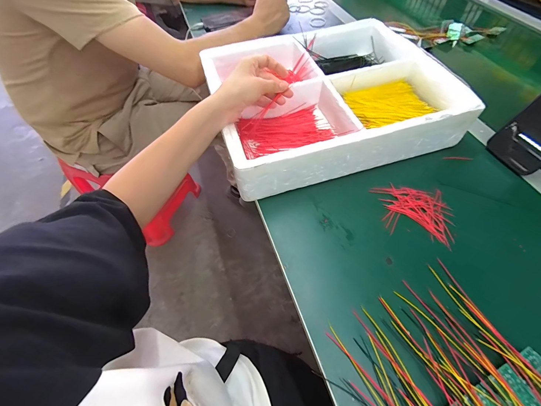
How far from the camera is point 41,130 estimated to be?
2.214 ft

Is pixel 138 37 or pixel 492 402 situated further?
pixel 138 37

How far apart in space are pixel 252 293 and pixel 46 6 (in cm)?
98.8

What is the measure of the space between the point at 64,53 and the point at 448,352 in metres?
0.824

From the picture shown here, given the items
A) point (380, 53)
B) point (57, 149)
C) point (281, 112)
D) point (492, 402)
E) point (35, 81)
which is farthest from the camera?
point (57, 149)

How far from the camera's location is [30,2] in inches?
17.79

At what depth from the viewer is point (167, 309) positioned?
100.9 cm

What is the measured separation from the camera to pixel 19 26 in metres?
0.496

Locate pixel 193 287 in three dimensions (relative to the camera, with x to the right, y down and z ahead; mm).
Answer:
(-312, 343, 1059)

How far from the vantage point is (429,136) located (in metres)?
0.397

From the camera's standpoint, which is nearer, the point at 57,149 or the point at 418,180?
the point at 418,180

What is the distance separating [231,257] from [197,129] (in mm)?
877

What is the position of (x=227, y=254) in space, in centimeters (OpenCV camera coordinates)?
(-19.0, 23.1, 115.8)

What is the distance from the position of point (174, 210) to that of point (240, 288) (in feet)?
1.494

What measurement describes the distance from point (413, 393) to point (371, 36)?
0.613 m

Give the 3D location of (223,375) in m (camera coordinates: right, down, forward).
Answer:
(-0.068, 0.246, 0.372)

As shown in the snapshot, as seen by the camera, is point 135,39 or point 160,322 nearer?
point 135,39

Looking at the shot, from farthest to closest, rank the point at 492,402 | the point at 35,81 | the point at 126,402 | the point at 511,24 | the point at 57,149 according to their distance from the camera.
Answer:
the point at 511,24, the point at 57,149, the point at 35,81, the point at 492,402, the point at 126,402

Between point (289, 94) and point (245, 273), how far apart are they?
0.842 meters

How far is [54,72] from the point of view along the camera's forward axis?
1.874 feet

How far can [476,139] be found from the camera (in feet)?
1.454

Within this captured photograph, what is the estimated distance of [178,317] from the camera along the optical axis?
100.9 cm

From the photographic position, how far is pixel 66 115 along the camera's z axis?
66.3cm
